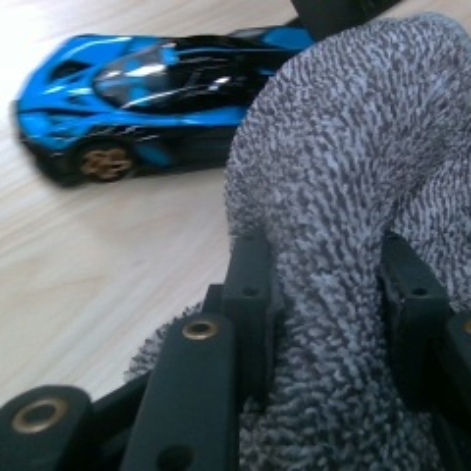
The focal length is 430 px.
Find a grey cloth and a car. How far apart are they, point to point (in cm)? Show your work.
Grey cloth: at (367, 156), depth ≈ 8.8 cm
Car: at (134, 103), depth ≈ 16.6 cm
Gap across the image ≈ 8.2 cm
Depth gap = 16.6 − 8.8 = 7.8 cm
Straight-line distance = √(gap across the image² + depth gap²) = √(8.2² + 7.8²) = 11.3 cm
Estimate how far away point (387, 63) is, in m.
0.094
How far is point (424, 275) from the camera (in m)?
0.079
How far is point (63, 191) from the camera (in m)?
0.169
